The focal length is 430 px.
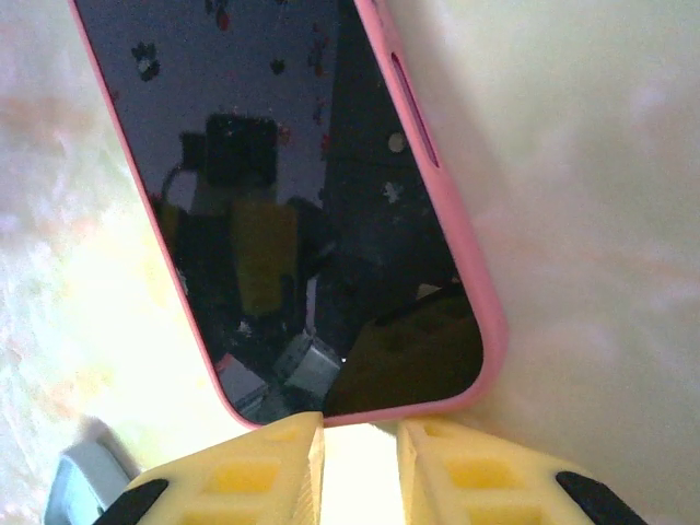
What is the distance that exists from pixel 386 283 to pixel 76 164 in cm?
12.2

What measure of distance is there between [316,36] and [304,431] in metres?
0.073

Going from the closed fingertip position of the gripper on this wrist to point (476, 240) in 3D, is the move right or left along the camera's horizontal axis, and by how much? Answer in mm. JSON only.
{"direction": "right", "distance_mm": 21}

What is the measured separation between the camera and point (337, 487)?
10.8 cm

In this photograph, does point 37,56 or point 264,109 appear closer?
point 264,109

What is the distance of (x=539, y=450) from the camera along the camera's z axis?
0.262 ft

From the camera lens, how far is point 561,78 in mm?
68

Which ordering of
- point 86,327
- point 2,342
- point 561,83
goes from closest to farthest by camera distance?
point 561,83, point 86,327, point 2,342

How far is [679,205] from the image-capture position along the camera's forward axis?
0.206ft

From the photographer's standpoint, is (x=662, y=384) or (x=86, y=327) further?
(x=86, y=327)

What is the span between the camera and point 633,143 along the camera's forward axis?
64 mm

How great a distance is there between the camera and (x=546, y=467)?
0.065 metres

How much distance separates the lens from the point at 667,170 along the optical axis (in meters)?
0.063

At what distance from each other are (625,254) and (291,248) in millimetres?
61

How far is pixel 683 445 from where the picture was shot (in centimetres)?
6.8

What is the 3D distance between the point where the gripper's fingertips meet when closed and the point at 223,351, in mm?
40

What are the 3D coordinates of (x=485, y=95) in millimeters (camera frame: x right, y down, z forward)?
(23, -29, 74)

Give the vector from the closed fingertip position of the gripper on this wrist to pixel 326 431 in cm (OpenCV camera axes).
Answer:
(-0.8, 0.6, 1.3)

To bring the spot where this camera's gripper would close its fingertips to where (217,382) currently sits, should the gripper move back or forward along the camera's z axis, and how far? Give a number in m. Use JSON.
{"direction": "forward", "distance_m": 0.018}

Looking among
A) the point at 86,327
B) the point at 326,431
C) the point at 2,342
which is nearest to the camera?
the point at 326,431

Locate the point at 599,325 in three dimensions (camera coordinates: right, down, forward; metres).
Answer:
(0.042, 0.010, 0.071)

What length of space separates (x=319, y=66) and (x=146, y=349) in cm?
10.9

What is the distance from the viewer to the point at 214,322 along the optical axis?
106mm

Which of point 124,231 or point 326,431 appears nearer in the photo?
point 326,431

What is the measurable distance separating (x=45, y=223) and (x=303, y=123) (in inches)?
5.20

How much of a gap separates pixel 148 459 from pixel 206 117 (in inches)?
4.92

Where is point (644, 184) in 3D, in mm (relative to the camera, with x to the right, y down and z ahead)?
(45, -12, 65)
